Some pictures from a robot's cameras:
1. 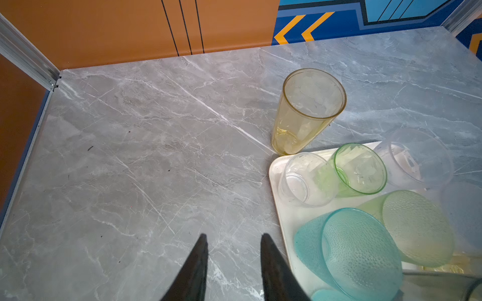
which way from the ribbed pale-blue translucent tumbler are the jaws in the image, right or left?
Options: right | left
left
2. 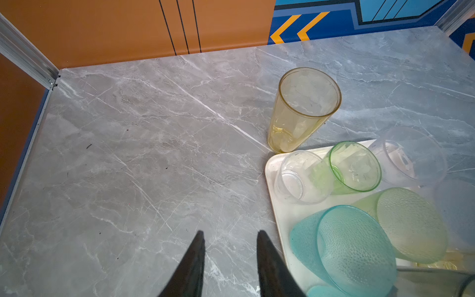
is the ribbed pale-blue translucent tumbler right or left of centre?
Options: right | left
right
